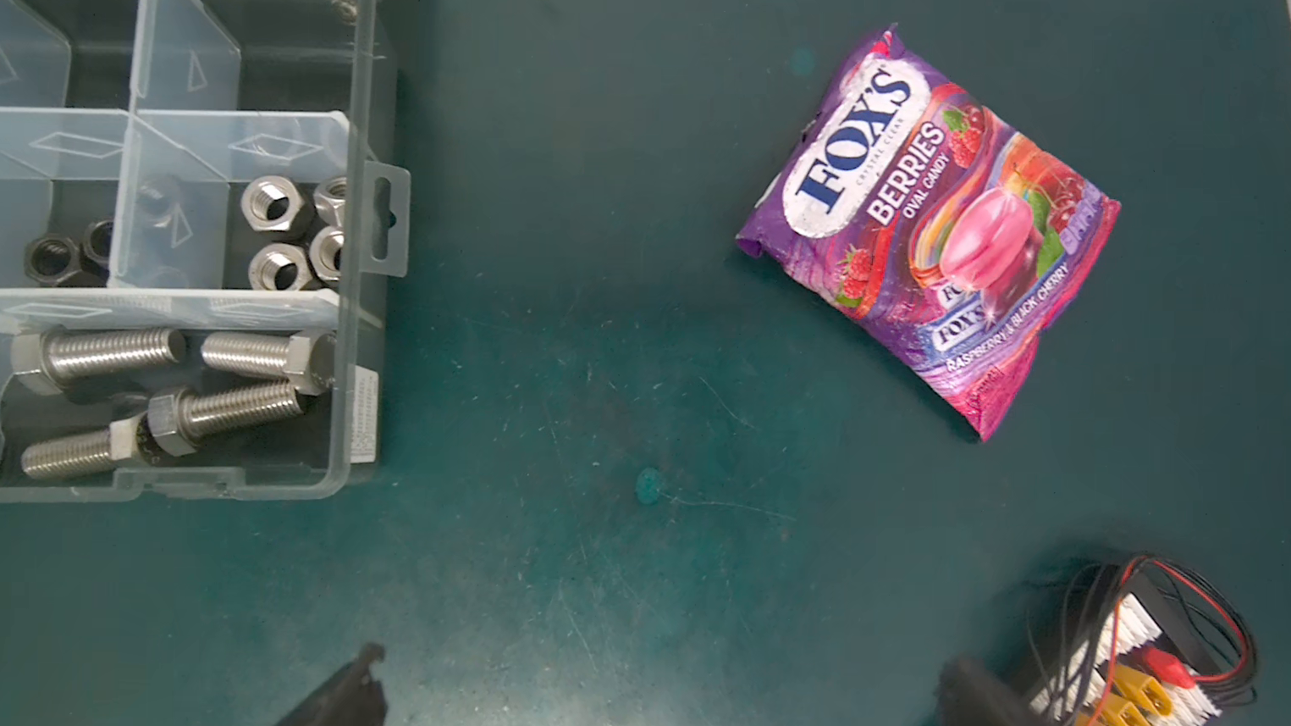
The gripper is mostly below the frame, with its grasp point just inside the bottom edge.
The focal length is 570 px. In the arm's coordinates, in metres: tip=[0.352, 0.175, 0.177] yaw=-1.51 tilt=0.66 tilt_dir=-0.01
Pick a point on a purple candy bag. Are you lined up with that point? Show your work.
Purple candy bag: at (940, 230)
Spot straight below the gripper: (634, 563)
Gap right in the picture ~ 0.136 m
Gap up in the picture ~ 0.136 m
Picture right, in the arm's axes = (cos(yaw), sin(yaw)) = (cos(-1.51), sin(-1.51)) = (0.061, -0.998)
Picture up, in the arm's axes = (-sin(yaw), cos(yaw)) = (0.998, 0.061)
Move = gap right * picture right + gap up * picture up = 0.136 * (0.061, -0.998) + 0.136 * (0.998, 0.061) = (0.144, -0.127) m
Goal = tip + move = (0.352, 0.175) + (0.144, -0.127) = (0.496, 0.048) m
Distance to move = sqrt(0.144**2 + (-0.127)**2) = 0.192 m
Lined up (within 0.02 m)? 0.192 >= 0.02, so no
